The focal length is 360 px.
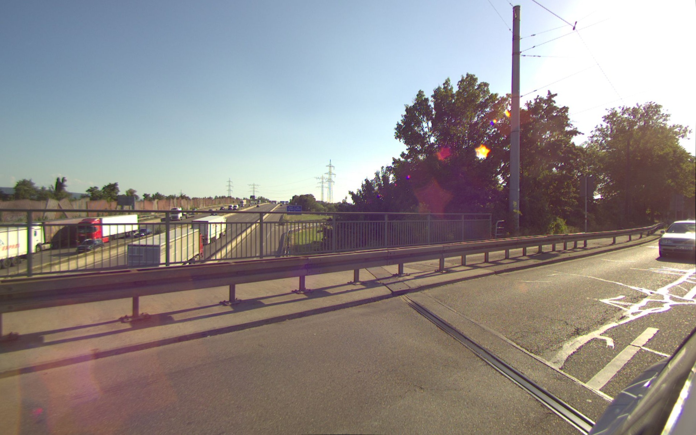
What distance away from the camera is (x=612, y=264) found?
1135cm

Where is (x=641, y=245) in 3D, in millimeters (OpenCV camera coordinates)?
(15926, 1628, 19208)

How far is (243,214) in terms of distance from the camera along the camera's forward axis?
9274mm

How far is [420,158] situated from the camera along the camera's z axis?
25390 mm

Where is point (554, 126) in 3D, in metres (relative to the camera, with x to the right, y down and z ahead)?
(16.27, -6.44, 27.71)

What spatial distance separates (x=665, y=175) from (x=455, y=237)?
52868 mm

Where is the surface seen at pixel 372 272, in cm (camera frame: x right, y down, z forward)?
(69, 136, 866)

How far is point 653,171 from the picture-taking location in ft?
162

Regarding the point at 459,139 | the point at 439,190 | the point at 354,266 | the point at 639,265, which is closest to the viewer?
the point at 354,266

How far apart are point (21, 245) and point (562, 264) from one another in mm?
52057

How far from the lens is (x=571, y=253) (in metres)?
13.7

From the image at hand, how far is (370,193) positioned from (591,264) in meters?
12.4

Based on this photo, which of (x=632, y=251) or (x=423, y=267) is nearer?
(x=423, y=267)

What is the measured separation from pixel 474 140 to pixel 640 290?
57.3 feet

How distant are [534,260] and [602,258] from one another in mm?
3947

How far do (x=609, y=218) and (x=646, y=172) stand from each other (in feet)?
73.0

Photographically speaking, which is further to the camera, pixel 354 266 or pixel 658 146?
pixel 658 146

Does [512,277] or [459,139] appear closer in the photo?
[512,277]

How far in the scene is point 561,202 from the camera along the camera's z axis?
28.2 meters

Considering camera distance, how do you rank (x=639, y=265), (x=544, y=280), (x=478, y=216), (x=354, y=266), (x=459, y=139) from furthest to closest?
1. (x=459, y=139)
2. (x=478, y=216)
3. (x=639, y=265)
4. (x=544, y=280)
5. (x=354, y=266)

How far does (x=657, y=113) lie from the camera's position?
49.7 metres

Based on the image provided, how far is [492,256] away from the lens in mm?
12067

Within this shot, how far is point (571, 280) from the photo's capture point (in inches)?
331
